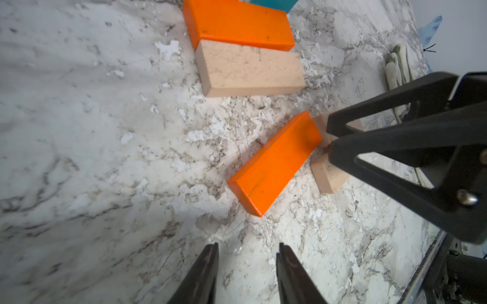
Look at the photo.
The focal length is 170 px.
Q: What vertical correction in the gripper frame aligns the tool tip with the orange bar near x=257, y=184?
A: 2.3 cm up.
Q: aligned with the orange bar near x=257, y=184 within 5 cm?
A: Yes.
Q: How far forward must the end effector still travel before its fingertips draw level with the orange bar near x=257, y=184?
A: About 2.6 cm.
